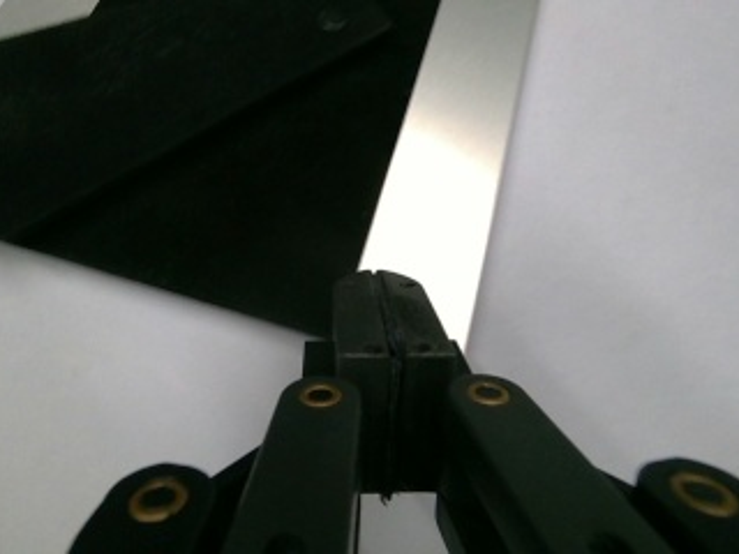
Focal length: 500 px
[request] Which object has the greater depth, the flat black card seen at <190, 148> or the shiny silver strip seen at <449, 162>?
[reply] It would be the shiny silver strip.
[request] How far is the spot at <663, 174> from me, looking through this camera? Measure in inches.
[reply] Maybe 6 in.
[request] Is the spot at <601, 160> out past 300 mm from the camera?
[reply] No
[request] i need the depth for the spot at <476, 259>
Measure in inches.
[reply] 5 in or so.
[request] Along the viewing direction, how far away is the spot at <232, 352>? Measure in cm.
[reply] That's 12 cm.
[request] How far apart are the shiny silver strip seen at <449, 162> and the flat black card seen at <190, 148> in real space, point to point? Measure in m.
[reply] My estimate is 0.07 m.
